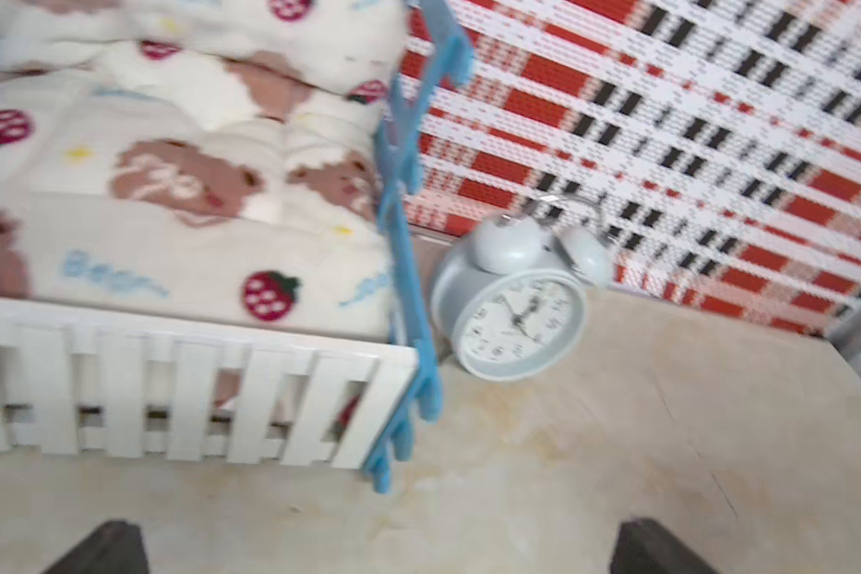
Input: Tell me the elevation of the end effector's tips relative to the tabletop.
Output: 19.7 centimetres
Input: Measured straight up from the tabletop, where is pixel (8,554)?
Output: 0.0 centimetres
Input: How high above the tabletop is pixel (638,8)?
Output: 23.8 centimetres
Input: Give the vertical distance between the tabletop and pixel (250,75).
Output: 11.6 centimetres
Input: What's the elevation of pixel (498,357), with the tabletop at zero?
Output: 2.6 centimetres
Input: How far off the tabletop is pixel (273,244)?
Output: 9.8 centimetres
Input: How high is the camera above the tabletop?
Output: 29.3 centimetres
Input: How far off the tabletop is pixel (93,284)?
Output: 8.7 centimetres
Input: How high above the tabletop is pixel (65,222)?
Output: 9.1 centimetres
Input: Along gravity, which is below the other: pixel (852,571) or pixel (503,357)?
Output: pixel (852,571)
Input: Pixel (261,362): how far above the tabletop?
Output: 9.6 centimetres
